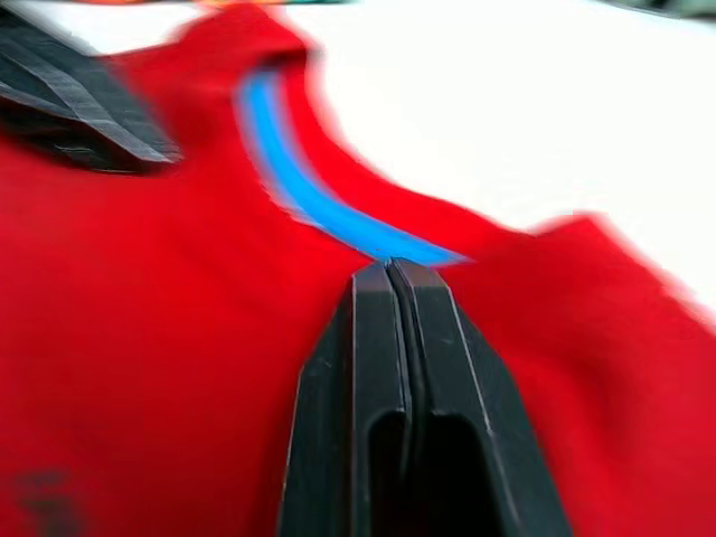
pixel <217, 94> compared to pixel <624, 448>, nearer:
pixel <624, 448>
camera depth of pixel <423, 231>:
4.7 in
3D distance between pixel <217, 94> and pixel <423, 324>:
5.1 in
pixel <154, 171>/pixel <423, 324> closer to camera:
pixel <423, 324>
